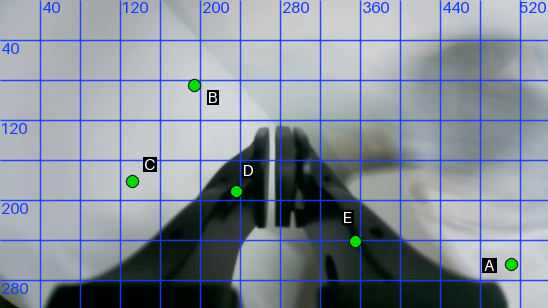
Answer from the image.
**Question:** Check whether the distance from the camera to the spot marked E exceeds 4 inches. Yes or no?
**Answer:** no

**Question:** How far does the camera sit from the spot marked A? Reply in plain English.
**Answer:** About 16.3 inches from the camera.

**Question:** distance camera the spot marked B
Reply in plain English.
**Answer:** It's roughly 18.9 inches from the lens.

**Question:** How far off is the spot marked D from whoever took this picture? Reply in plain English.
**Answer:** 3.2 inches or so.

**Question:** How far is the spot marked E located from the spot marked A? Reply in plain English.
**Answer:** Approximately 22.2 inches.

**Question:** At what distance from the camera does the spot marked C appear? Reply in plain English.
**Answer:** Somewhere near 15.3 inches.

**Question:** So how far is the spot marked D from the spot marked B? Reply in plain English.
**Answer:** ~18.0 inches

